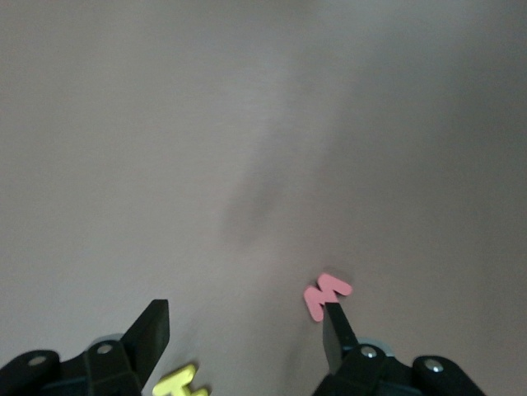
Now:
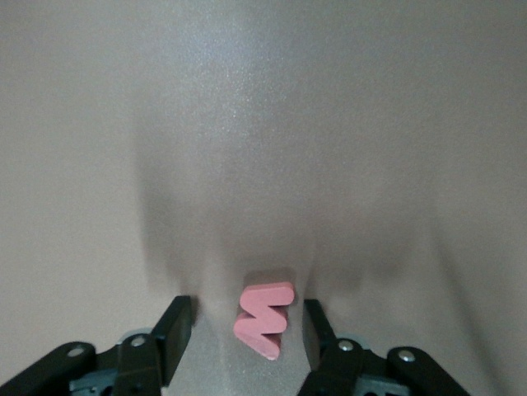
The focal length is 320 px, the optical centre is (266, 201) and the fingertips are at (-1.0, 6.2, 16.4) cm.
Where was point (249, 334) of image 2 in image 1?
[312, 300]
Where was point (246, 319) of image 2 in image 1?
[315, 290]
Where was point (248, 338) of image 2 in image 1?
[310, 303]
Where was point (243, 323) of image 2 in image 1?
[312, 292]
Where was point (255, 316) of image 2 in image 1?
[322, 291]
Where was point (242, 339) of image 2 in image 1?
[306, 302]
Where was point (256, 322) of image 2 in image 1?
[320, 294]
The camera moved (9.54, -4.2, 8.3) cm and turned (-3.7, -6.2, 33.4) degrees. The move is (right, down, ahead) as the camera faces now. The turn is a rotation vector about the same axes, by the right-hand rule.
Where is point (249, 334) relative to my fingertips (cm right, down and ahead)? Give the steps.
Match in image 1: (312, 300)
Lens distortion: small
Corrected for the turn = (312, 300) rotated by (3.7, 6.2, -33.4) degrees = (388, 230)
Parallax in x = 388 - 249 = 139 px
Pixels from centre = 388 - 266 = 122 px
Depth = (focal length · move right - pixels from centre · move ahead) / parallax = (320 · 9.54 - 122 · 8.3) / 139 = (3052.8 - 1012.6) / 139 = 2040.2 / 139 = 14.7 cm
Right of the camera = (x - centre x) · depth / focal length = (249 - 266) · 14.7 / 320 = -0.8 cm
Down from the camera = (y - centre y) · depth / focal length = (334 - 201) · 14.7 / 320 = 6.1 cm
Offset = (right, down, depth) - fingertips = (-0.8, 6.1, 14.7) - (-1.0, 6.2, 16.4) = (0.2, -0.1, -1.7) cm
Would closing now pinch that exact spot? yes
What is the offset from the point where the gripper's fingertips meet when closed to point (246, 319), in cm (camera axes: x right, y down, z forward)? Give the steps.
Match in image 1: (315, 290)
Lens distortion: small
Corrected for the turn = (315, 290) rotated by (3.7, 6.2, -33.4) degrees = (385, 219)
Parallax in x = 385 - 246 = 139 px
Pixels from centre = 385 - 266 = 119 px
Depth = (focal length · move right - pixels from centre · move ahead) / parallax = (320 · 9.54 - 119 · 8.3) / 139 = (3052.8 - 987.7) / 139 = 2065.1 / 139 = 14.9 cm
Right of the camera = (x - centre x) · depth / focal length = (246 - 266) · 14.9 / 320 = -0.9 cm
Down from the camera = (y - centre y) · depth / focal length = (319 - 201) · 14.9 / 320 = 5.5 cm
Offset = (right, down, depth) - fingertips = (-0.9, 5.5, 14.9) - (-1.0, 6.2, 16.4) = (0.1, -0.7, -1.5) cm
Would closing now pinch that exact spot? yes
